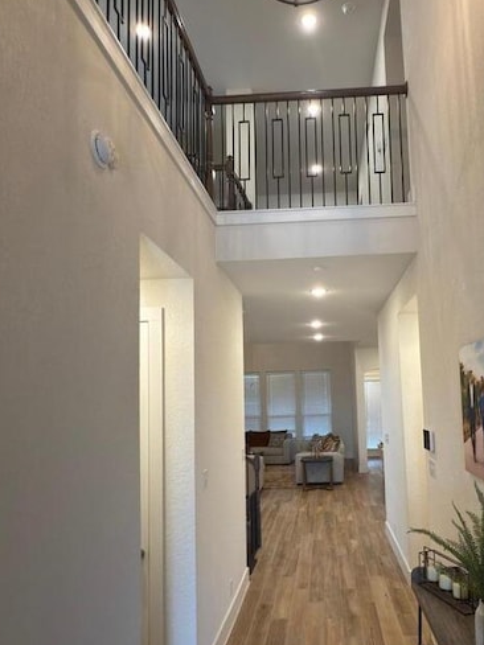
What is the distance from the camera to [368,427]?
13.2 metres

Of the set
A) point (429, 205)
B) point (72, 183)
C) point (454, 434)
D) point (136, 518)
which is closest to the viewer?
point (72, 183)

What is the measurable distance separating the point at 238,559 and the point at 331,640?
110 cm

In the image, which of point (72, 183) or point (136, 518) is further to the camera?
point (136, 518)

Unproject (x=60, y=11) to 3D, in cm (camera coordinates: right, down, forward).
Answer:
(-55, -96, 165)

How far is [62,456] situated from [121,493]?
469 mm

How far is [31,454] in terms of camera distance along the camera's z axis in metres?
1.34

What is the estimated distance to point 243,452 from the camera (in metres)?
4.68

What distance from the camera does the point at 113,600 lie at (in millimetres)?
1739

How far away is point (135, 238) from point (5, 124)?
0.86m

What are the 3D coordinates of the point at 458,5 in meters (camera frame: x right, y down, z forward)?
(1.08, -1.55, 2.33)

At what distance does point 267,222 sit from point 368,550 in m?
3.95

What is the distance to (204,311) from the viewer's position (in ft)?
10.9

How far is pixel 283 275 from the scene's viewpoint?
164 inches

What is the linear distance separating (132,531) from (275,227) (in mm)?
2440

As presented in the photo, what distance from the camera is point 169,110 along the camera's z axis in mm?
3244

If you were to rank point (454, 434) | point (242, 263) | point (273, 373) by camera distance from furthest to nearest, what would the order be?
point (273, 373)
point (242, 263)
point (454, 434)

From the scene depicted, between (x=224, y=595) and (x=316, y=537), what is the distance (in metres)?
2.77

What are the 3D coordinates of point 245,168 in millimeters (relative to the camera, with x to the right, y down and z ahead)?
(130, -2710, 8803)

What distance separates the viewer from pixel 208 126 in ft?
13.1

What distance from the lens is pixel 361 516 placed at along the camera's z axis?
6824 mm

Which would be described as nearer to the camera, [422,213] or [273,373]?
[422,213]

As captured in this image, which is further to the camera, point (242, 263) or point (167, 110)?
point (242, 263)
